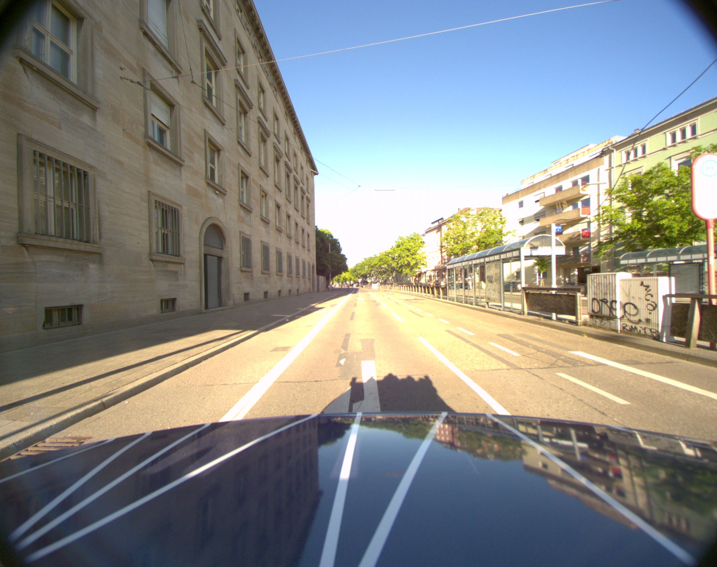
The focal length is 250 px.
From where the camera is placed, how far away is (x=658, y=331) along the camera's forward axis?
5246mm

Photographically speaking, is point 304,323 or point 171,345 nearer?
point 171,345

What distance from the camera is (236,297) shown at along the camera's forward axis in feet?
49.0

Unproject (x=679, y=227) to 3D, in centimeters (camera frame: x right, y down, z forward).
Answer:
(2299, -425, 1811)

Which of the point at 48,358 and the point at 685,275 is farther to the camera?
the point at 685,275

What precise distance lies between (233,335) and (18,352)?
4.25 metres

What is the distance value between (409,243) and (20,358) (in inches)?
2513

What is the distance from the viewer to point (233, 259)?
1461cm

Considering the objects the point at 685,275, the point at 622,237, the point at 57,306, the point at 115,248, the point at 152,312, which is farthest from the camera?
the point at 622,237

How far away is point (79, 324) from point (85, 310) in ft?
1.21

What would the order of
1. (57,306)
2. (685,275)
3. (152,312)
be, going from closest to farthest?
(57,306), (152,312), (685,275)

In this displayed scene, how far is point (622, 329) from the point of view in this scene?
5.92 metres

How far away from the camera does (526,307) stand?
9321 millimetres

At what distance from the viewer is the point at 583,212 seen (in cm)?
2974

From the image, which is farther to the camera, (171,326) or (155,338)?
(171,326)

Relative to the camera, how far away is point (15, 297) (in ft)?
17.8

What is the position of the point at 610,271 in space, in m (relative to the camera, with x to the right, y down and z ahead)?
(28.17, -1.71, 28.35)

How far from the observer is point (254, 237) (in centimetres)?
1767

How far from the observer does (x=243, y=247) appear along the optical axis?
15.8 m

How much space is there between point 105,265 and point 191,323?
132 inches

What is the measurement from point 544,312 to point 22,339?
548 inches

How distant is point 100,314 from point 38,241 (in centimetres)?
225

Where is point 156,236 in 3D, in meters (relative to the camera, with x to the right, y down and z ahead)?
(-7.42, -1.81, 9.18)
